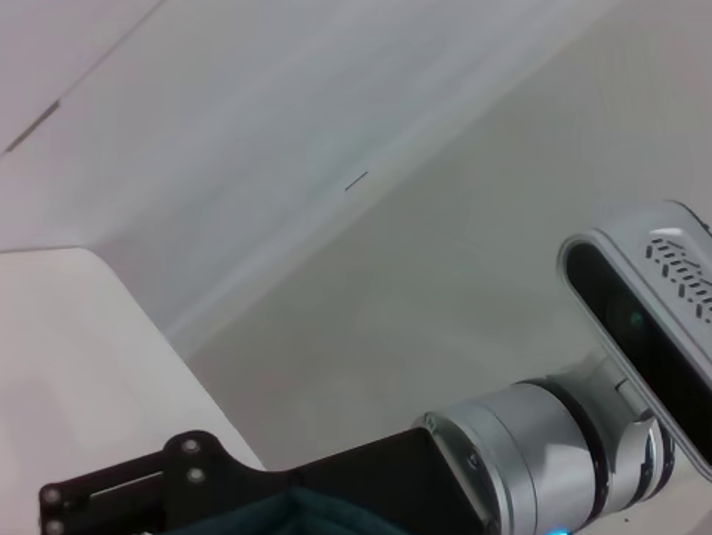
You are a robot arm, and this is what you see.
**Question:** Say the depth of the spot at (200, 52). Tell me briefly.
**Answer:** That's 23.5 inches.

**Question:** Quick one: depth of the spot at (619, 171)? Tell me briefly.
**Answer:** Looks like 63.3 inches.

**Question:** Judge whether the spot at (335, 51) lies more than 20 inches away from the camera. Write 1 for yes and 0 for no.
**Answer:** 1

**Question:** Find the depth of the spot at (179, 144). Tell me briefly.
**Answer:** Maybe 28.2 inches.

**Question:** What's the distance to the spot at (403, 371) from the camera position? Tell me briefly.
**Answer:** Close to 68.2 inches.

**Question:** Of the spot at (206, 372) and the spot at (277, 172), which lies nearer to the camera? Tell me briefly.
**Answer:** The spot at (277, 172) is nearer.

